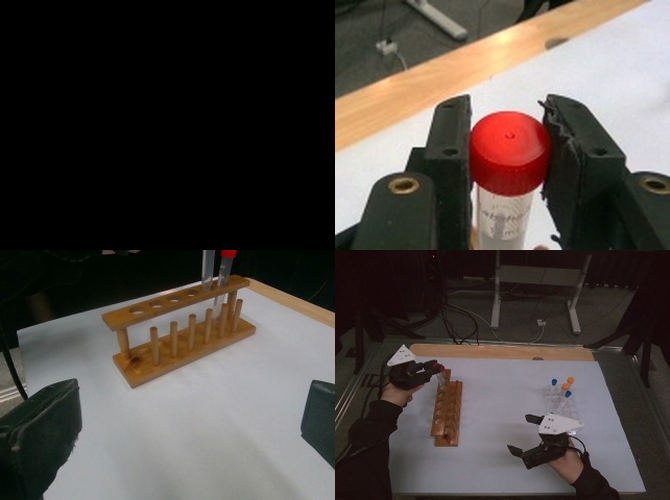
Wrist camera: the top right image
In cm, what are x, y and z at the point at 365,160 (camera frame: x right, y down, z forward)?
(-12.4, 3.2, 32.8)

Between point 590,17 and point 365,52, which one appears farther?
point 365,52

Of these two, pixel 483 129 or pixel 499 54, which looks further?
pixel 499 54

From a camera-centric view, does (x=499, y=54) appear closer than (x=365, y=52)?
Yes

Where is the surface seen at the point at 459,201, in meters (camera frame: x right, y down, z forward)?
(-0.009, 0.016, 0.077)

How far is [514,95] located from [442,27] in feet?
4.636

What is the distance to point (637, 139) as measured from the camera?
37.7 centimetres

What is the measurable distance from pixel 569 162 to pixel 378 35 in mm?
1753

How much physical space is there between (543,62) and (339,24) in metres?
1.560

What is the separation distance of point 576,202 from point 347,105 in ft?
1.258

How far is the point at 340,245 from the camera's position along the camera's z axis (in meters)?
0.066

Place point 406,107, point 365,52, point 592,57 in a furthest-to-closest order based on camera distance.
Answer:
point 365,52 > point 592,57 > point 406,107

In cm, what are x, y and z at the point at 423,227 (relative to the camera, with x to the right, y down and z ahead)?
(-1.3, 1.6, 5.9)

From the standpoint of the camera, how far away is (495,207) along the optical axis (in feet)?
0.306

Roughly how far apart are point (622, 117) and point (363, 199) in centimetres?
26.8

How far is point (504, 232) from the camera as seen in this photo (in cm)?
10.0

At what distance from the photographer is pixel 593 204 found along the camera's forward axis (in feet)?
0.255

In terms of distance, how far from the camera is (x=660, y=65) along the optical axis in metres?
0.480

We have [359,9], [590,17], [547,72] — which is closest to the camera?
[547,72]

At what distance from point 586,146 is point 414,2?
1.940 meters

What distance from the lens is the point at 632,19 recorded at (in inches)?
22.35

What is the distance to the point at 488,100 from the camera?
1.324 ft

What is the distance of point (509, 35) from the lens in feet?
1.802
